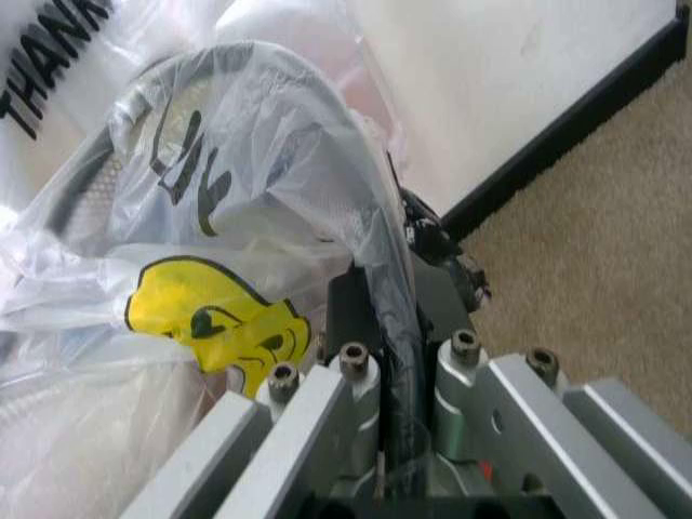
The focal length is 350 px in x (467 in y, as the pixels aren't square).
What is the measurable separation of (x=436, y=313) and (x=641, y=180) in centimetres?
47.9

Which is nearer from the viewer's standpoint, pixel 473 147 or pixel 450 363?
pixel 450 363

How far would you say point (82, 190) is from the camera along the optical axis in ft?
0.502

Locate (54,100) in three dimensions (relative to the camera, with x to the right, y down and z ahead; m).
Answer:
(-0.244, -0.104, 0.295)

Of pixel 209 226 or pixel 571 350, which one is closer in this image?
pixel 209 226

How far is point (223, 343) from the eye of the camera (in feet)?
0.434

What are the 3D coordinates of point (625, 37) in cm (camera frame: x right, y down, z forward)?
(35.2, -21.0, 43.2)

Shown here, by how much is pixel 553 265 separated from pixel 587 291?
46 millimetres

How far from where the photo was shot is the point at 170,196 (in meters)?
0.127

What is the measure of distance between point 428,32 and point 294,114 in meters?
0.311

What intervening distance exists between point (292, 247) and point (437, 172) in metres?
0.378

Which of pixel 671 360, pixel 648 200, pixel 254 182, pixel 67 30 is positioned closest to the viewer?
pixel 254 182

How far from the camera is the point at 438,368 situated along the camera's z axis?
0.289 ft

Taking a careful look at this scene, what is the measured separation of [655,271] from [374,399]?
0.448 meters

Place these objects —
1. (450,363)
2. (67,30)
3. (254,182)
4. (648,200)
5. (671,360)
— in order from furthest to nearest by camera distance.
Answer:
(648,200) > (671,360) > (67,30) > (254,182) > (450,363)

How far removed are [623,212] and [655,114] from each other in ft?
0.390

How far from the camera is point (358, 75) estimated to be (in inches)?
11.68

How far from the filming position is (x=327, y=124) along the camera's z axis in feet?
0.354

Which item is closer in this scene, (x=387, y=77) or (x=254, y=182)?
(x=254, y=182)

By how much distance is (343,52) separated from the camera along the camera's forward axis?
0.286 meters

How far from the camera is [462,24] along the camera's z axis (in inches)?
14.54

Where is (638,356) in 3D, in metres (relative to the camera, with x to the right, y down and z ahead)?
(0.310, 0.073, 0.364)

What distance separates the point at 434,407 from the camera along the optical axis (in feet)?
0.308
